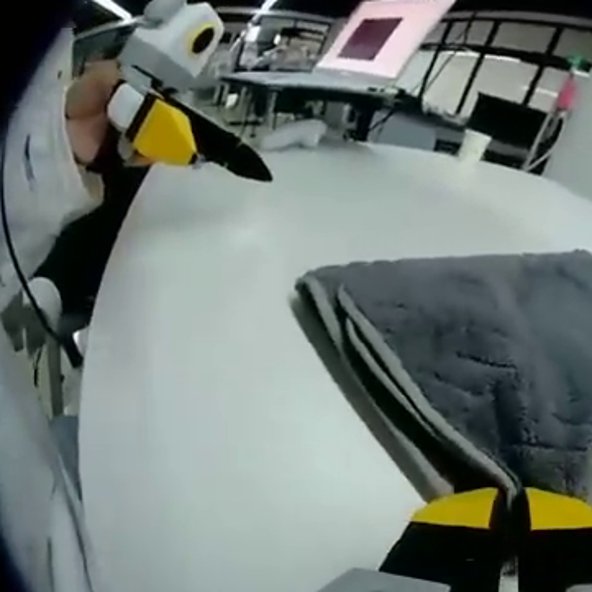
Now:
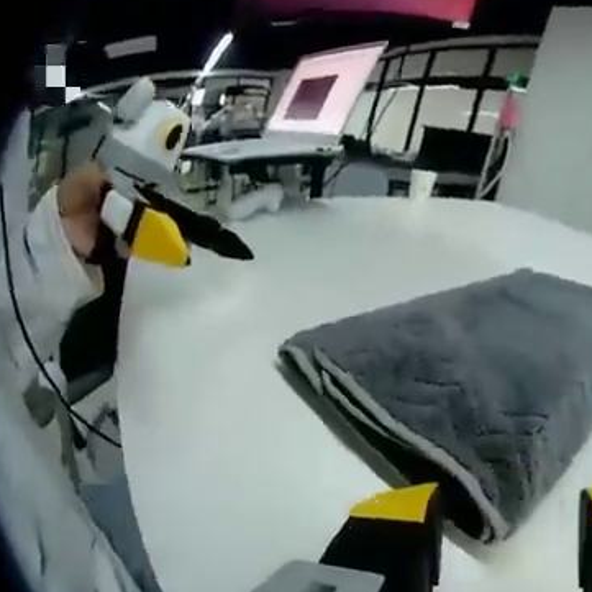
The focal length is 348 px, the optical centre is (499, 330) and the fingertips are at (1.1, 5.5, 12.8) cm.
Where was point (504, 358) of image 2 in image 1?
[558, 346]
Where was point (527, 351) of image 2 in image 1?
[582, 341]
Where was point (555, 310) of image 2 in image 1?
out of view
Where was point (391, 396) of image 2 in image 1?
[427, 369]
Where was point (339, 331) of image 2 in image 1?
[373, 274]
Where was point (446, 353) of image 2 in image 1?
[500, 324]
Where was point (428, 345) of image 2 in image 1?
[478, 311]
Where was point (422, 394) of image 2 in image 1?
[467, 374]
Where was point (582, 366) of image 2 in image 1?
out of view
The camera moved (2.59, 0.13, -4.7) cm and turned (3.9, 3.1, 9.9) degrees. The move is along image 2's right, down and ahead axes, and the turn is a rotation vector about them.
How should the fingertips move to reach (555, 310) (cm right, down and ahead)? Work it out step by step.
Match in image 1: out of view, so can't triangulate
Depth by eye ≈ 34.9 cm
Right of the camera = (x − centre x) × depth / focal length = (555 − 499) × 34.9 / 348 = 5.6 cm
Down from the camera = (y − centre y) × depth / focal length = (310 − 330) × 34.9 / 348 = -2.0 cm
From the fingertips = (right, down, depth) − fingertips = (5.6, -2.0, 34.9) − (1.1, 5.5, 12.8) = (4.5, -7.5, 22.1) cm
Between the fingers? no
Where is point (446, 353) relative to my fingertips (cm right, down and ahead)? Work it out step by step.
Match in image 1: (500, 324)
Lens distortion: small
Corrected for the turn = (500, 324) rotated by (-3.9, -3.1, -9.9) degrees = (482, 349)
Disparity in x = 482 − 446 = 36 px
Pixels from centre = 482 − 499 = -17 px
Depth = (focal length × move right − pixels from centre × move ahead) / disparity = (348 × 2.59 − (-17) × (-4.7)) / 36 = (901.32 − 79.9) / 36 = 821.42 / 36 = 22.8 cm
Right of the camera = (x − centre x) × depth / focal length = (446 − 499) × 22.8 / 348 = -3.5 cm
Down from the camera = (y − centre y) × depth / focal length = (353 − 330) × 22.8 / 348 = 1.5 cm
From the fingertips = (right, down, depth) − fingertips = (-3.5, 1.5, 22.8) − (1.1, 5.5, 12.8) = (-4.6, -4.0, 10.0) cm
Between the fingers? no
